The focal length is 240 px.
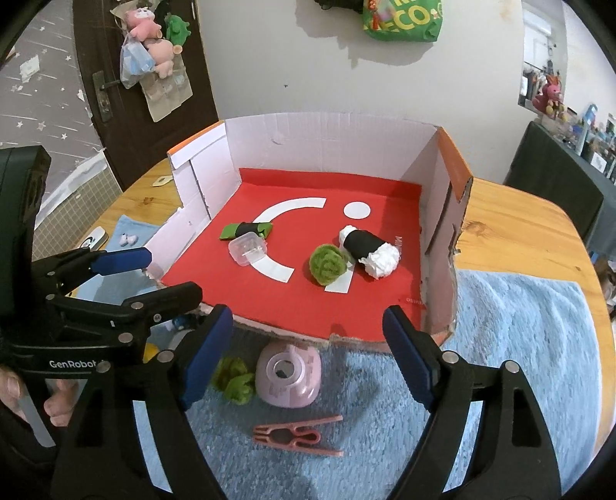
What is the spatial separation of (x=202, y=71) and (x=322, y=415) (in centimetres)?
164.3

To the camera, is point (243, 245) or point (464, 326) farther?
point (243, 245)

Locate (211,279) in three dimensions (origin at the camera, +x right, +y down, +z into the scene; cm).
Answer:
(-9.3, 3.3, 22.2)

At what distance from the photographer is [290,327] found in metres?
0.180

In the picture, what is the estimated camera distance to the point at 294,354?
0.490 ft

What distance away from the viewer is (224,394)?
0.150 meters

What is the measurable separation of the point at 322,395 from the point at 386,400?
0.154 feet

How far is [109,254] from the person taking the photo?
0.145 metres

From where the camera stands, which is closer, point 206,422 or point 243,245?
point 206,422

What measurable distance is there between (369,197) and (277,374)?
0.760 ft

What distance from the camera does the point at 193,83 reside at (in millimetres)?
1046

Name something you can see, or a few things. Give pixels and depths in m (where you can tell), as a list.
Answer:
- pink clothespin (298, 439): 0.116 m
- blue towel (520, 346)
- green fuzzy toy (235, 381): 0.136 m
- pink tape dispenser (289, 377): 0.138 m

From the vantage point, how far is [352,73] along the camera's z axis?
2.979 feet

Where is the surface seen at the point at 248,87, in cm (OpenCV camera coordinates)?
(-33.6, -92.3, 113.7)

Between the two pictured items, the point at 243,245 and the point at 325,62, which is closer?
the point at 243,245

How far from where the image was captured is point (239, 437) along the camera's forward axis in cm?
12.5

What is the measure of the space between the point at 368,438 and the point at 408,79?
122.3cm

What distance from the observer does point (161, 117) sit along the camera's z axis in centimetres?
94.2
